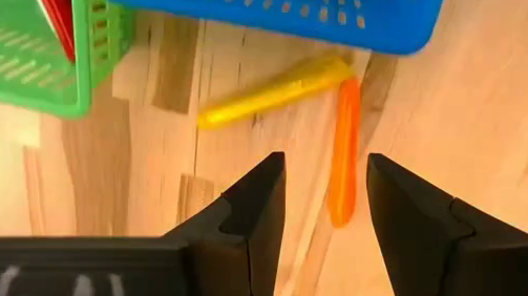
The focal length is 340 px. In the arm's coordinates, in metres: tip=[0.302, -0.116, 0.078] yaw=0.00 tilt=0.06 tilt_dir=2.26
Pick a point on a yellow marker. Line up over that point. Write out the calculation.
Yellow marker: pixel (275, 96)
Where the gripper would land: (325, 105)
Offset right in the image ~ -0.027 m
Offset up in the image ~ 0.006 m
Image right, in the arm's axes = (cos(yaw), sin(yaw)) = (cos(0.00), sin(0.00)) = (1.000, 0.000)
Image up, in the arm's axes = (-sin(yaw), cos(yaw)) = (0.000, 1.000)
Move = offset right * image right + offset up * image up = -0.027 * (1.000, 0.000) + 0.006 * (0.000, 1.000) = (-0.027, 0.006) m
New position = tip + move = (0.302, -0.116) + (-0.027, 0.006) = (0.275, -0.110) m
Length of the move = sqrt((-0.027)**2 + 0.006**2) = 0.028 m
Lined up before moving (within 0.02 m)? 0.028 >= 0.02, so no
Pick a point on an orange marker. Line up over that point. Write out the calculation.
Orange marker: pixel (344, 147)
Where the gripper would land: (325, 105)
Offset right in the image ~ 0.010 m
Offset up in the image ~ -0.023 m
Image right, in the arm's axes = (cos(yaw), sin(yaw)) = (cos(0.00), sin(0.00)) = (1.000, 0.000)
Image up, in the arm's axes = (-sin(yaw), cos(yaw)) = (0.000, 1.000)
Move = offset right * image right + offset up * image up = 0.010 * (1.000, 0.000) + (-0.023) * (0.000, 1.000) = (0.010, -0.023) m
New position = tip + move = (0.302, -0.116) + (0.010, -0.023) = (0.312, -0.139) m
Length of the move = sqrt(0.010**2 + (-0.023)**2) = 0.025 m
Lined up before moving (within 0.02 m)? 0.025 >= 0.02, so no
